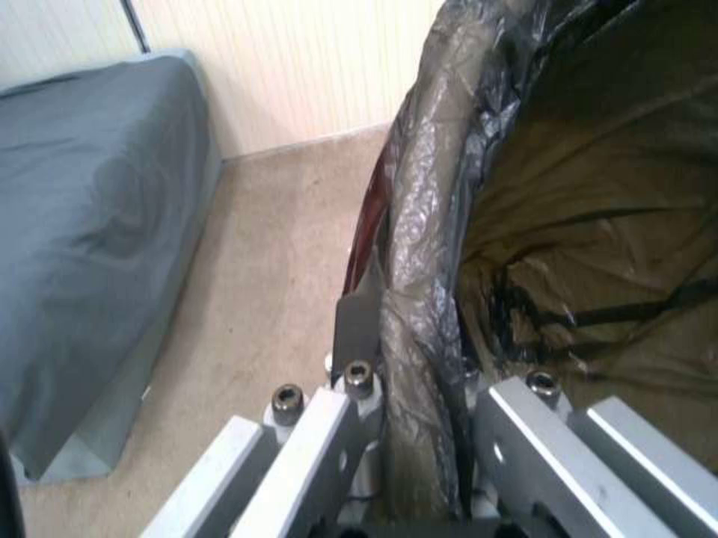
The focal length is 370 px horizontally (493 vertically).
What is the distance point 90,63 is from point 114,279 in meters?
0.740

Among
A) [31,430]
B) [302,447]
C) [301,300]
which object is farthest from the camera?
[301,300]

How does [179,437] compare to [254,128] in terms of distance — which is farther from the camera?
[254,128]

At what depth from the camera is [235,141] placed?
3.965 ft

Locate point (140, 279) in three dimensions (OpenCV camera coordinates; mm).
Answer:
(-396, 9, 670)

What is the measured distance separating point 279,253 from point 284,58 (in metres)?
0.456

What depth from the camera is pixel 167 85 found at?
0.878 m

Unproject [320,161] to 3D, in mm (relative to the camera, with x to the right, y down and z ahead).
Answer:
(-112, -259, 1140)

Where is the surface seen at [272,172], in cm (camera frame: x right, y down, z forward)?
(-26.3, -23.7, 115.1)

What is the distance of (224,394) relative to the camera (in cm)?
71.5

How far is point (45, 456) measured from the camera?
48.7 centimetres

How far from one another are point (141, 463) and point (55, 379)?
22.1 cm

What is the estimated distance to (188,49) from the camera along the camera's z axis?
3.388ft

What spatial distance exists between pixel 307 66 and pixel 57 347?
837 millimetres

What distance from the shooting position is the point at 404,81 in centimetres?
111.7

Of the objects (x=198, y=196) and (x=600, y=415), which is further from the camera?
(x=198, y=196)

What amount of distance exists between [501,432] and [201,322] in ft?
2.767

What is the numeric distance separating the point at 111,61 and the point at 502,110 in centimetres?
127.5

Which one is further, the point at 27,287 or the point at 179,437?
the point at 179,437

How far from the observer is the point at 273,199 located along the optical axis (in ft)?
3.507

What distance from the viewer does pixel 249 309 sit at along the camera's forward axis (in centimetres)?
83.2

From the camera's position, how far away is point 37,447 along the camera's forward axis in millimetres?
475

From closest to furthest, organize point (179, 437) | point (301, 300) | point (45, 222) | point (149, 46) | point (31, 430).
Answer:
point (31, 430) → point (45, 222) → point (179, 437) → point (301, 300) → point (149, 46)
